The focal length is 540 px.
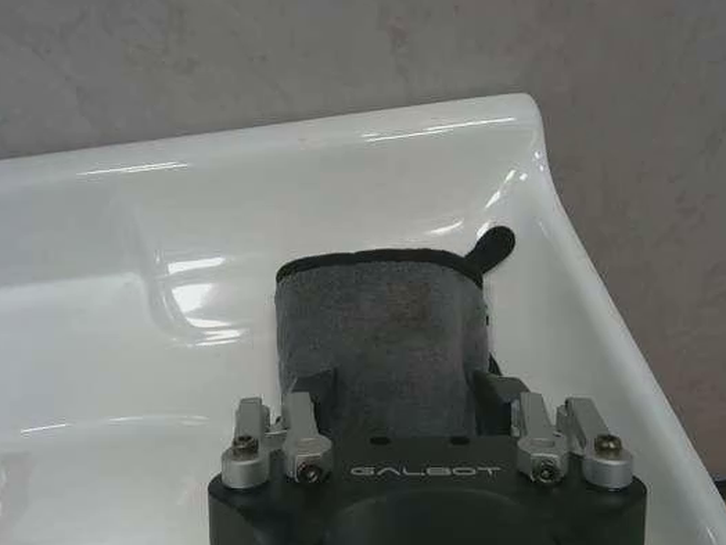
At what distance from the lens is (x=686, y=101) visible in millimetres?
311

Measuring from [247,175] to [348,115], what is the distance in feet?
0.202

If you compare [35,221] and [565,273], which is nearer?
[565,273]

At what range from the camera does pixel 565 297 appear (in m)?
0.241

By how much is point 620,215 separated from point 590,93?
113 mm

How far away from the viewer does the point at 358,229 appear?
0.964ft

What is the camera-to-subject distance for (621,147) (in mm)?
330

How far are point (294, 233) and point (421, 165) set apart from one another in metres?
0.077

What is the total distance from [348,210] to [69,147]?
0.150m

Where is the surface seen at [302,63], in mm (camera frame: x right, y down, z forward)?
(-30, -104, 267)

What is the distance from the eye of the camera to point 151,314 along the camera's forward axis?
0.956ft

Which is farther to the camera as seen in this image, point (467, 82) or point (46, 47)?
point (467, 82)

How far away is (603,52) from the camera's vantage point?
28.0 cm

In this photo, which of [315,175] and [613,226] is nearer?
[315,175]

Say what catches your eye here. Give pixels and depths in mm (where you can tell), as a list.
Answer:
- washbasin (359,150): 280 mm
- dark grey towel (380,323)

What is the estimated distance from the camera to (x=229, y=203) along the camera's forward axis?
0.286 metres

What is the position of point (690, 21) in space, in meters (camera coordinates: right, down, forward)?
(0.171, -0.131, 0.272)

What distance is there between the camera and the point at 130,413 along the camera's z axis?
0.266 m
